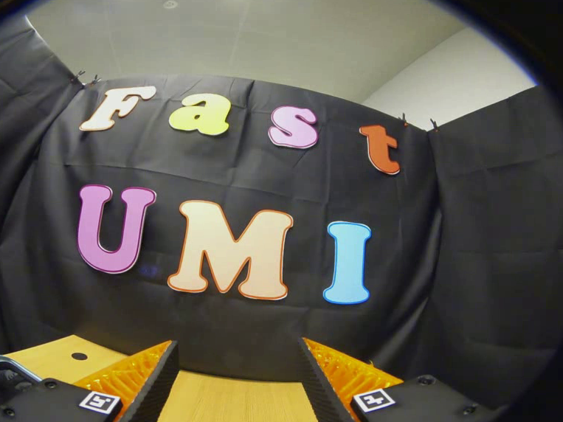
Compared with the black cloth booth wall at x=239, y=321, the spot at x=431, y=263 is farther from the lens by 27.0 cm.
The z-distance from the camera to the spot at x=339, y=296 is 74.1 cm.
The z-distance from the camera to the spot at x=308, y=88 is 259.4 cm.
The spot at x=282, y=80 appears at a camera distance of 248.2 cm.
